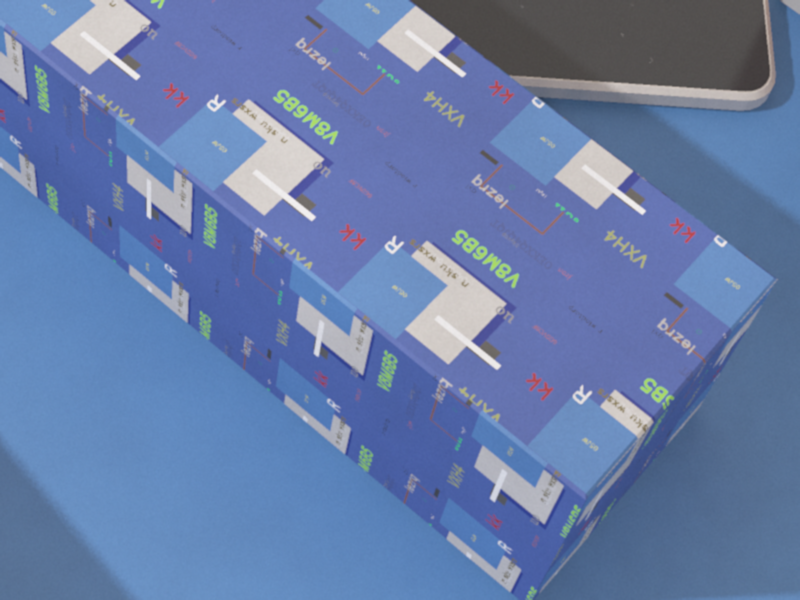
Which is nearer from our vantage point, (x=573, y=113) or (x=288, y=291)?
(x=288, y=291)

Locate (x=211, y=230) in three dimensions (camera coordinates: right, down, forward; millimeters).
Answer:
(-43, -16, 441)

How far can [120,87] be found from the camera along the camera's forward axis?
438 mm

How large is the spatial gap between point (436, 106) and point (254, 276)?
0.058 metres

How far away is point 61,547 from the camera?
0.462 metres

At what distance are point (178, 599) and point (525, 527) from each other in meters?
0.087

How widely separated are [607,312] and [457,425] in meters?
0.042

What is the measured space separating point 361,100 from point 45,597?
139 millimetres

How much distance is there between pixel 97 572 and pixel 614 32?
0.209 m

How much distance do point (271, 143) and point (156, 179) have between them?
0.095 ft

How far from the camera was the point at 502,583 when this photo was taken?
46.8cm

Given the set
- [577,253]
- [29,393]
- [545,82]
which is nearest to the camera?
[577,253]

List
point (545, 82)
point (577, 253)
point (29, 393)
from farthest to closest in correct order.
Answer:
point (545, 82) > point (29, 393) > point (577, 253)

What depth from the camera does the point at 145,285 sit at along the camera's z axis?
0.494 meters

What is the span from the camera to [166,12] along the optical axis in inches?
17.66

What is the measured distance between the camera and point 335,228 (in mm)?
427

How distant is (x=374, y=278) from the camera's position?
42.3cm

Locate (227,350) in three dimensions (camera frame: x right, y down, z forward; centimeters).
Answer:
(-4.4, 1.3, 48.6)

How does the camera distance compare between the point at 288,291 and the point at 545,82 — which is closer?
the point at 288,291

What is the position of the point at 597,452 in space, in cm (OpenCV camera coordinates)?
(4.2, 3.2, 40.9)

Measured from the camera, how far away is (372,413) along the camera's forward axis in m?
0.451

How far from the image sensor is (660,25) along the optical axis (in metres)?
0.543

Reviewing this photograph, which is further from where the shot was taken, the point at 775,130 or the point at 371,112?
the point at 775,130
